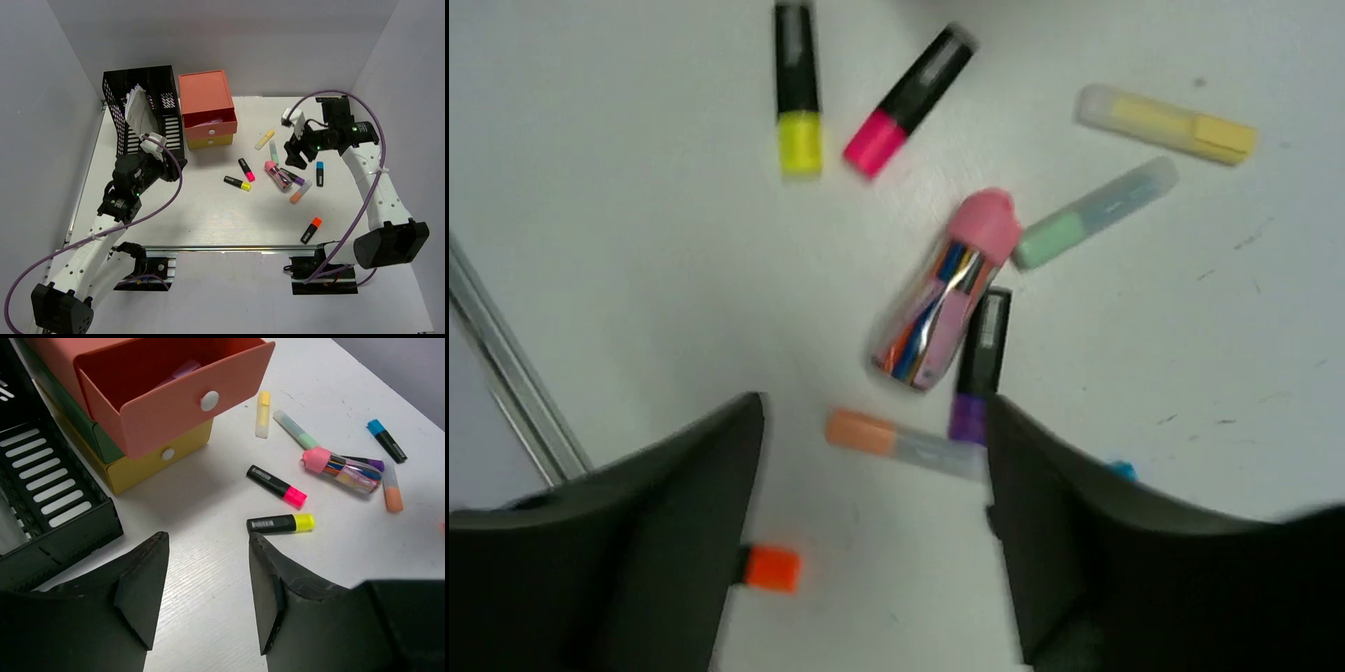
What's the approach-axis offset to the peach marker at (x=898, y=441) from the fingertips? Approximately 10.1 cm.
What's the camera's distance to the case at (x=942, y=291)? Approximately 32.8 cm.
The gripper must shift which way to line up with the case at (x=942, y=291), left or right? Right.
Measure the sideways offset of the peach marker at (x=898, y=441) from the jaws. 0.6 cm to the right.
